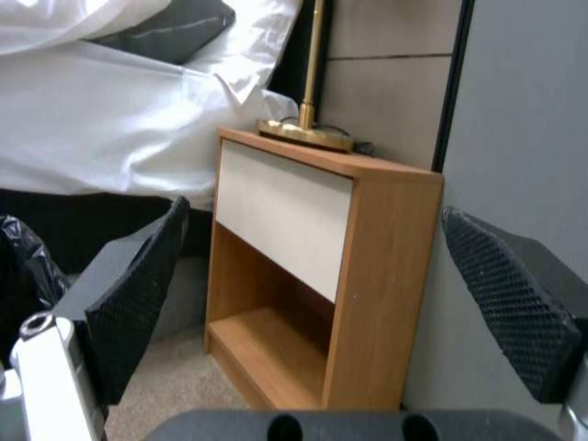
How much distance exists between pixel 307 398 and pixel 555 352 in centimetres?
52.9

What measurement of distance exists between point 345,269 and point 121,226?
454 millimetres

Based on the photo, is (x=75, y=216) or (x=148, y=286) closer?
(x=148, y=286)

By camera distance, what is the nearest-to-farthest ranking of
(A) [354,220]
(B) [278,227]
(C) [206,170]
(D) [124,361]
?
(D) [124,361] → (A) [354,220] → (B) [278,227] → (C) [206,170]

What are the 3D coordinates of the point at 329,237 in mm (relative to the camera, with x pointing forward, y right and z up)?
(422, 49, -18)

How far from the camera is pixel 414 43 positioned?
611mm

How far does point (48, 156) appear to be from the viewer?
0.479 metres

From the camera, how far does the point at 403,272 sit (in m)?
0.526

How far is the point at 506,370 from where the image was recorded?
50.8cm

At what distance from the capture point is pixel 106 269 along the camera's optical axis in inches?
3.35

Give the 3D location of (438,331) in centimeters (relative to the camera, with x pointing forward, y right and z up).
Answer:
(59.1, 28.7, -16.4)

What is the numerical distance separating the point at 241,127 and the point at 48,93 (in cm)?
33.5

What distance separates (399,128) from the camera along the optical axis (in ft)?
2.113

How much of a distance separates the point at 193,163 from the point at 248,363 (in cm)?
32.8

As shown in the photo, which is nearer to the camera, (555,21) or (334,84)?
(555,21)

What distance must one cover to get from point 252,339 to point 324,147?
354 mm

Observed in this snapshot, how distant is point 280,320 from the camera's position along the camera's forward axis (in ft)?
2.489

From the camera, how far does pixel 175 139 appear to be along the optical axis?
0.590 meters

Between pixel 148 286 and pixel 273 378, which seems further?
pixel 273 378

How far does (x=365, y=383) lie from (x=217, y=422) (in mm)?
513

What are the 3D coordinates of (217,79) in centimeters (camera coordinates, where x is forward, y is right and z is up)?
(64.1, -16.5, 22.8)

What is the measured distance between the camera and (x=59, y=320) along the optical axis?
0.071 meters

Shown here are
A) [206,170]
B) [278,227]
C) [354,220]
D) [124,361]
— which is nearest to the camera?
[124,361]
